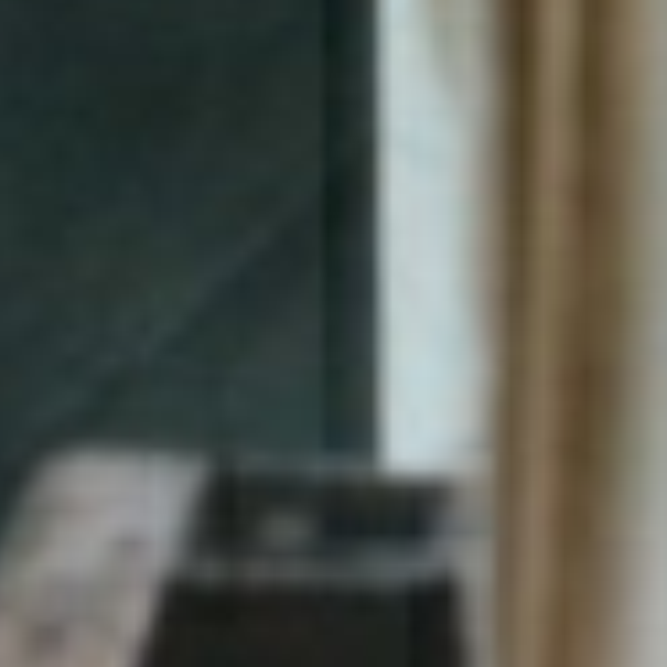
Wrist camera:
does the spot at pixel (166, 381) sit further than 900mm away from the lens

nope

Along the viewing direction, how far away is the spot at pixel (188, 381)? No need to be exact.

about 647mm

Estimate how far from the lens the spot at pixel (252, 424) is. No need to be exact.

about 646mm

